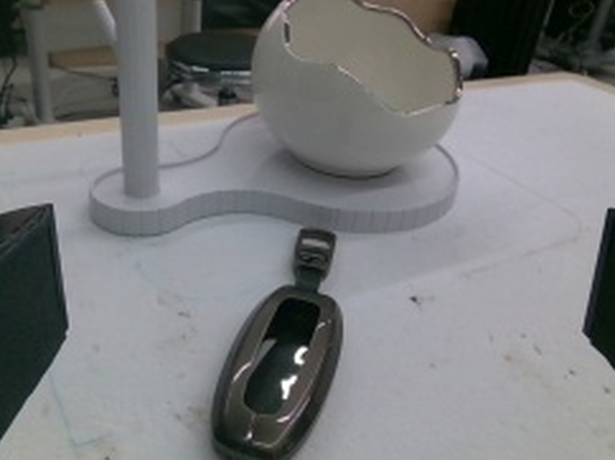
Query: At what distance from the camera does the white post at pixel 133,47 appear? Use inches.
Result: 10.7 in
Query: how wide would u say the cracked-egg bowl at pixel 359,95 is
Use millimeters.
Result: 126 mm
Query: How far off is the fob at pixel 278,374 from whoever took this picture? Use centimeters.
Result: 20.4 cm
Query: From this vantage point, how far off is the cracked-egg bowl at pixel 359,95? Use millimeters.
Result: 301 mm
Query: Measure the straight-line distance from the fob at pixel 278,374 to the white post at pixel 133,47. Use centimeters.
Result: 17.1 cm
